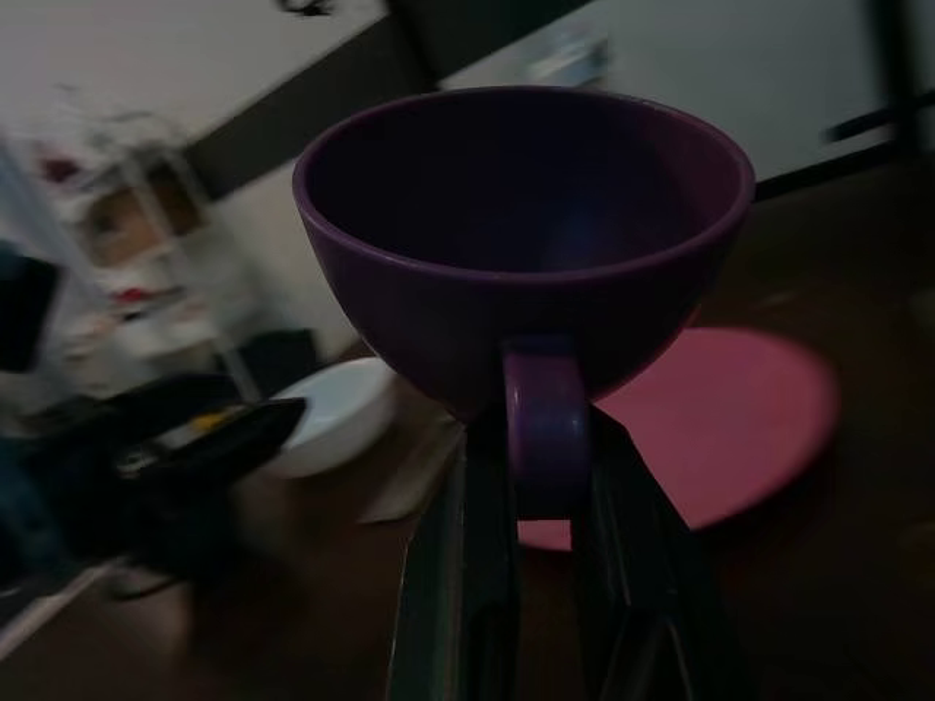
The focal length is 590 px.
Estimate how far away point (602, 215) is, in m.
0.161
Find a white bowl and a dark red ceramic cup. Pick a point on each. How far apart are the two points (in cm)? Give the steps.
White bowl: at (355, 424), depth ≈ 48.0 cm
Dark red ceramic cup: at (517, 241), depth ≈ 17.1 cm
Difference in the image plane ≈ 14.2 cm
Depth difference = 48.0 − 17.1 = 30.9 cm
Total distance = √(difference in the image plane² + depth difference²) = √(14.2² + 30.9²) = 34.0 cm
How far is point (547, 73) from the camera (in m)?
0.545
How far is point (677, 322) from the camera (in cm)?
10.7
